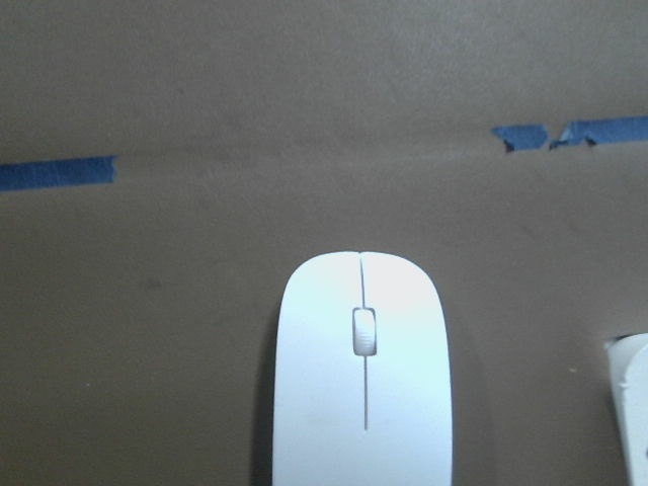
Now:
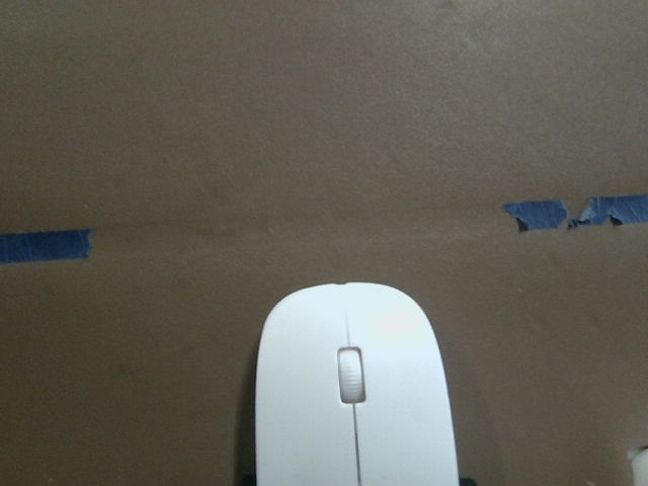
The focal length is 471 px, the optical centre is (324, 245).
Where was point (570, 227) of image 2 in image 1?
[551, 147]
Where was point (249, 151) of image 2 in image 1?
[260, 82]
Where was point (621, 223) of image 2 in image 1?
[595, 143]
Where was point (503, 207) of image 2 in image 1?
[492, 130]
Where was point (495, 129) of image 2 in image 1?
[483, 60]
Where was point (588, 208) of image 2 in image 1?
[567, 130]
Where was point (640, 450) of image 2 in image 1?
[615, 340]
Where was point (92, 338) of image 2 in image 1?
[121, 256]
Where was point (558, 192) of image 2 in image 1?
[540, 117]
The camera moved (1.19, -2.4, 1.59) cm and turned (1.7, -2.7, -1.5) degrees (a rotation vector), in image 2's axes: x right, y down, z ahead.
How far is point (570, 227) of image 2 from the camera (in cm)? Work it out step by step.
Same point in image 1: (551, 147)
Lens distortion: small
Without the rotation = (551, 147) rotated by (-1.7, 2.7, 1.5) degrees = (580, 166)
Parallax in y = 166 - 227 = -61 px
Pixels from centre = 166 - 245 = -79 px
Depth = (focal length × move down - pixels from centre × move ahead) / parallax = (471 × (-2.4) - (-79) × 1.59) / (-61) = (-1130.4 - (-125.61)) / (-61) = -1004.79 / (-61) = 16.5 cm
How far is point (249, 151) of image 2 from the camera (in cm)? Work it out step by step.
Same point in image 1: (260, 82)
Lens distortion: small
Without the rotation = (260, 82) rotated by (-1.7, 2.7, 1.5) degrees = (287, 97)
Parallax in y = 97 - 151 = -54 px
Pixels from centre = 97 - 245 = -148 px
Depth = (focal length × move down - pixels from centre × move ahead) / parallax = (471 × (-2.4) - (-148) × 1.59) / (-54) = (-1130.4 - (-235.32)) / (-54) = -895.08 / (-54) = 16.6 cm
